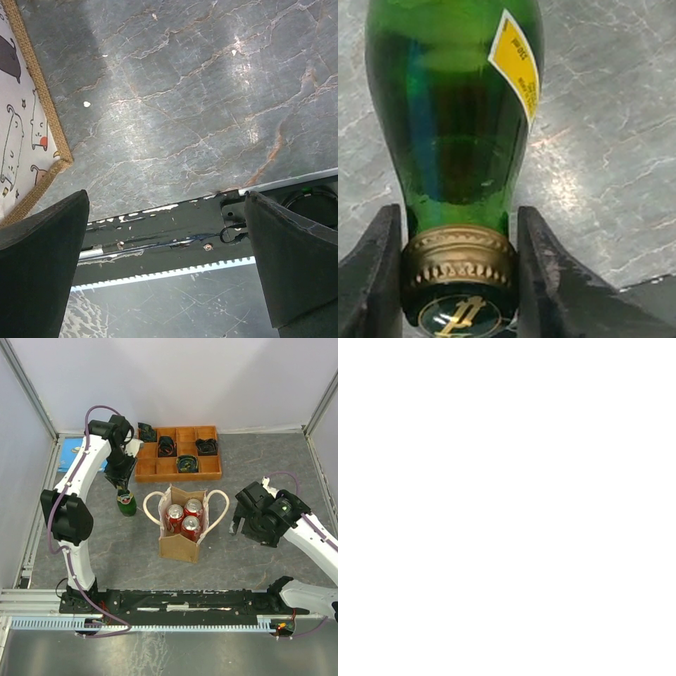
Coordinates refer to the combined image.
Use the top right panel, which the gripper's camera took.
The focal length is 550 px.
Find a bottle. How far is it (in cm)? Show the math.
Location: (452, 81)
Edges: (382, 126), (534, 115)
Apparent size = √((534 − 382)² + (126 − 115)²) = 152 px
Real size ≈ 4.4 cm
Depth = focal length × real size / apparent size = 550 × 4.4 / 152 = 15.9 cm
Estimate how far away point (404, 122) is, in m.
0.147
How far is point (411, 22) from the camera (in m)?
0.161
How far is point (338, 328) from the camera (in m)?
0.070
